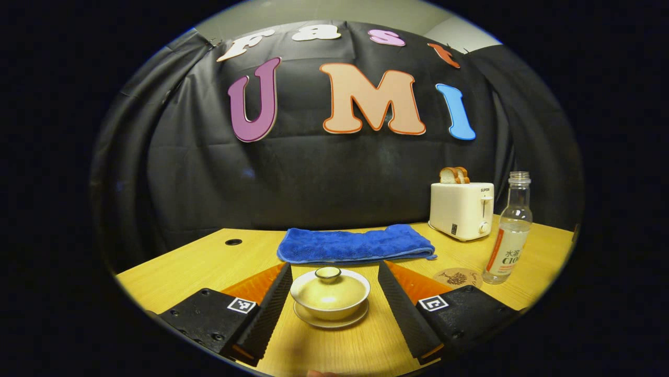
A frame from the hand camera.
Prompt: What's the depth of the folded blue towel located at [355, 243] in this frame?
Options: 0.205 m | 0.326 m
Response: 0.326 m

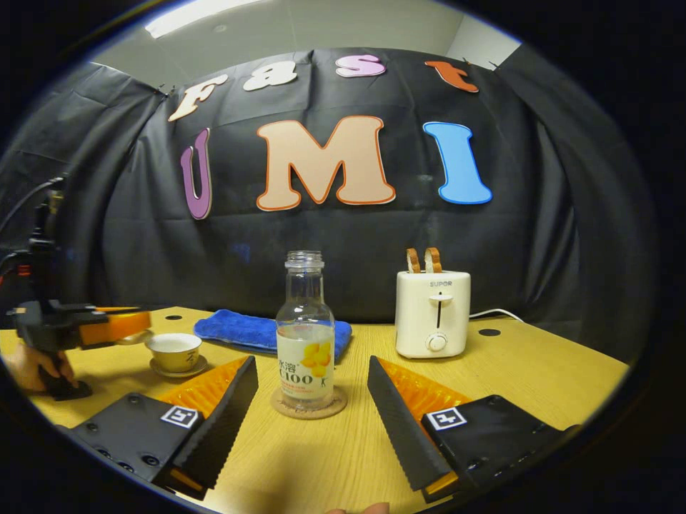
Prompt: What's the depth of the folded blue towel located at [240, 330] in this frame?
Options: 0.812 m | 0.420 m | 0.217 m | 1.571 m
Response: 0.420 m

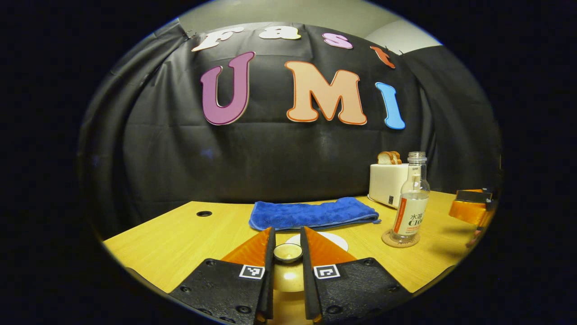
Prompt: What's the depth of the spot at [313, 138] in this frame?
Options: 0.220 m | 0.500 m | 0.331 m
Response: 0.500 m

